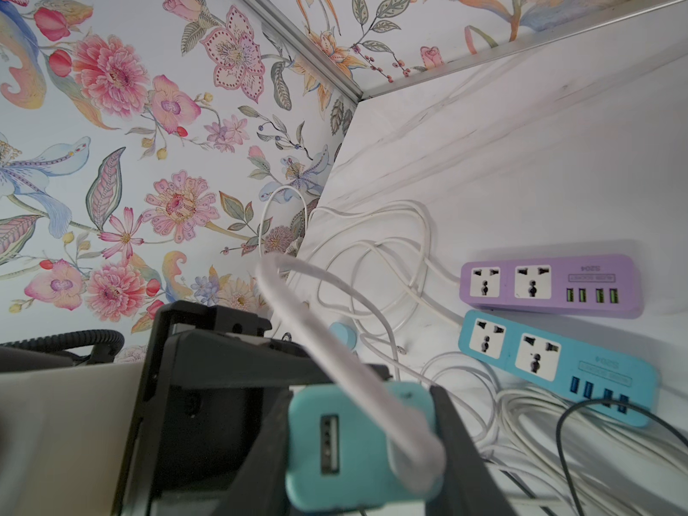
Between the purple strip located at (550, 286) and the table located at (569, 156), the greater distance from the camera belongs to the table.
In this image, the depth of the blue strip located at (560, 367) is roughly 0.266 m.
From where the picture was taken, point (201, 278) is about 0.718 m away.
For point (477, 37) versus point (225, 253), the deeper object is point (225, 253).
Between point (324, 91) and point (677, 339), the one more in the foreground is point (677, 339).
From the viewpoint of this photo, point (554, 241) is 0.324 m away.
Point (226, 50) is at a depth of 0.631 m.
